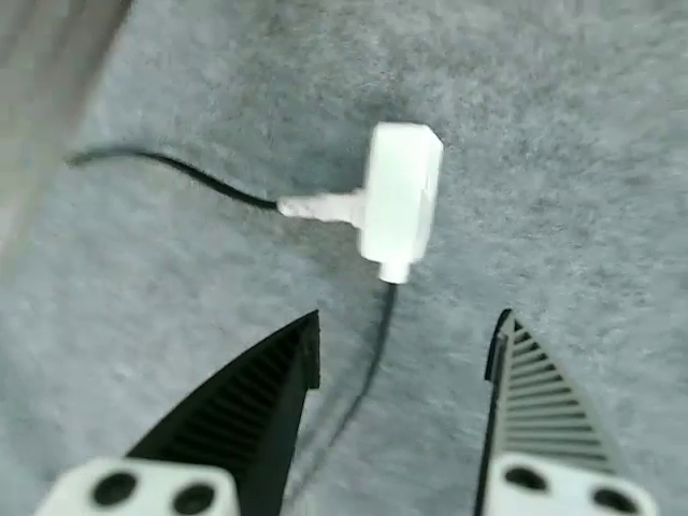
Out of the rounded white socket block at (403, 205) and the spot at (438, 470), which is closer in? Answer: the rounded white socket block at (403, 205)
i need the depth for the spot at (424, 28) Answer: 192 mm
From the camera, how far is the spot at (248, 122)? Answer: 214 mm
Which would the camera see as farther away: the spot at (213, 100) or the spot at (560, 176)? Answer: the spot at (213, 100)
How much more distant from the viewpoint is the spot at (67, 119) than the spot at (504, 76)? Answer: 61 mm
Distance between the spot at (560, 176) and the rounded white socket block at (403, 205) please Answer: 61 mm
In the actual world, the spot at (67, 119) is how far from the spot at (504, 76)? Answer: 206 mm
